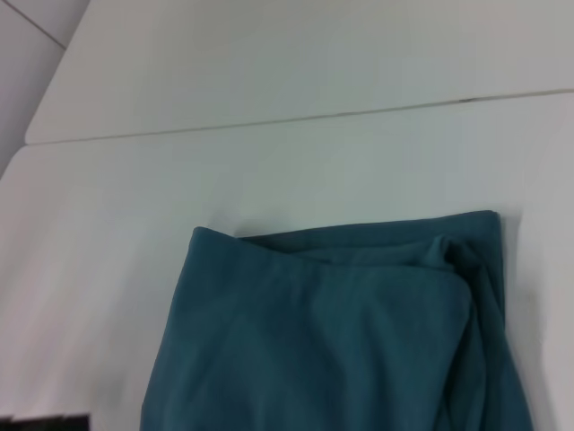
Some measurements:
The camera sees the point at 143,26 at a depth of 81.5 cm.
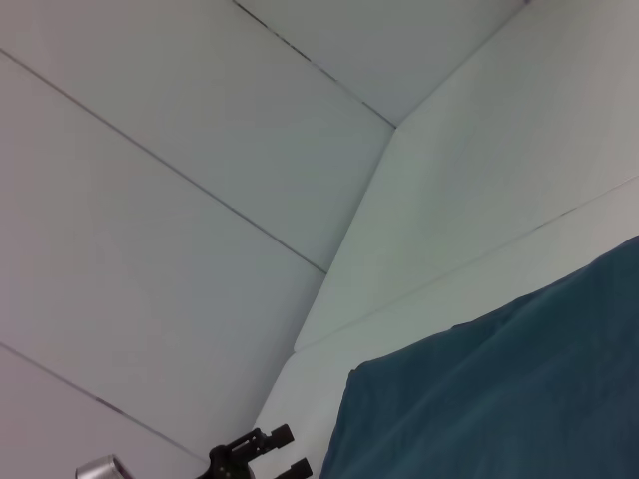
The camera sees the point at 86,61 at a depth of 106.7 cm.
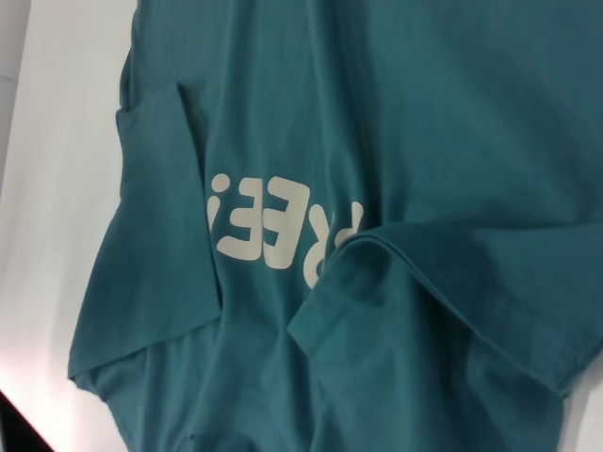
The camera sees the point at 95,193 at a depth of 56.7 cm.
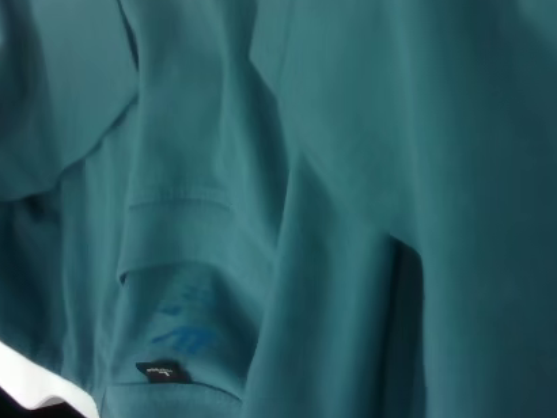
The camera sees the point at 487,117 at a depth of 17.8 cm.
